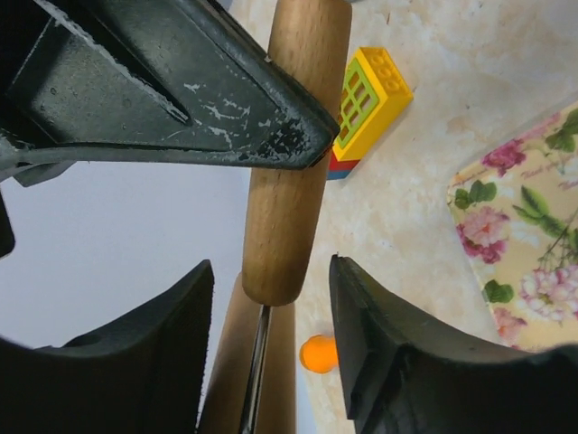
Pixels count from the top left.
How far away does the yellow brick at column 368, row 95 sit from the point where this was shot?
About 36.3 cm
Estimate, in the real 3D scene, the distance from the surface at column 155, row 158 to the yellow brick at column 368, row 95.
About 29.5 cm
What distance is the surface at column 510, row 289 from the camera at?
About 29.9 cm
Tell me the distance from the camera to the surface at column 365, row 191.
About 43.9 cm
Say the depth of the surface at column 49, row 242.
About 58.1 cm
